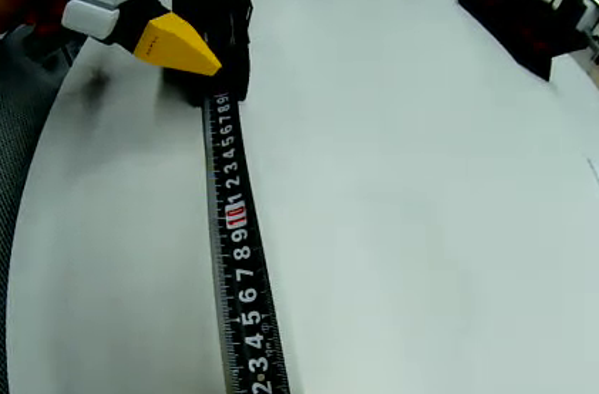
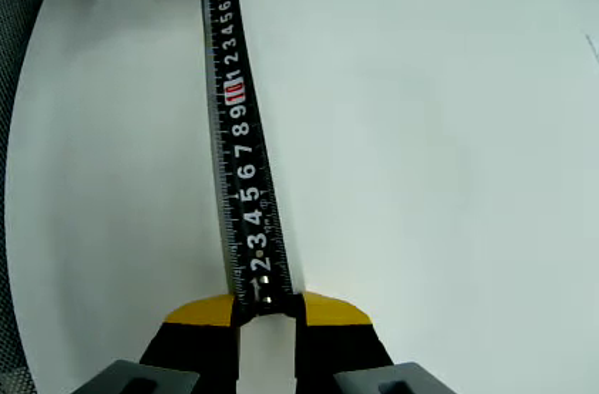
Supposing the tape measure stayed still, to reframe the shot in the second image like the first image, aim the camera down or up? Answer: up
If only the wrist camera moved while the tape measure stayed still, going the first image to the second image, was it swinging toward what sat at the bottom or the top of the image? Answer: the bottom
